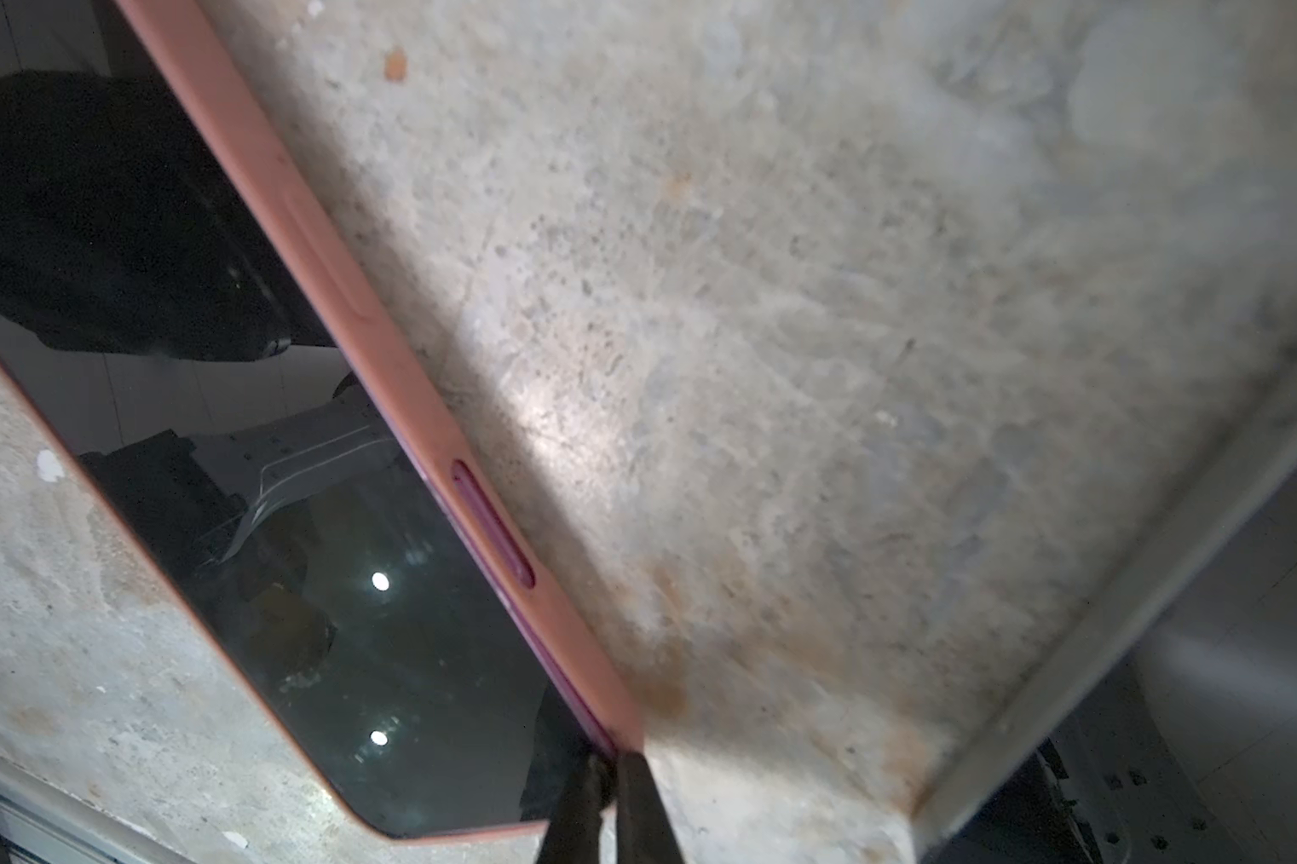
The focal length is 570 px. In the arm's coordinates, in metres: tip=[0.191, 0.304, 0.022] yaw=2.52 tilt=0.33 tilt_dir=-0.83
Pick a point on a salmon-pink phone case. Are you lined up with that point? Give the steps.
Salmon-pink phone case: pixel (588, 671)
Spot straight below the gripper: (611, 730)
Gap right in the picture: about -0.002 m
Gap up in the picture: about 0.017 m
Picture right, in the arm's axes = (cos(yaw), sin(yaw)) = (cos(2.52), sin(2.52)) = (-0.813, 0.582)
Picture up, in the arm's axes = (-sin(yaw), cos(yaw)) = (-0.582, -0.813)
Move = gap right * picture right + gap up * picture up = -0.002 * (-0.813, 0.582) + 0.017 * (-0.582, -0.813) = (-0.008, -0.015) m
New position = tip + move = (0.191, 0.304) + (-0.008, -0.015) = (0.183, 0.289) m
Distance to move = sqrt((-0.008)^2 + (-0.015)^2) = 0.017 m
Lined up (within 0.02 m)? 0.017 < 0.02, so yes
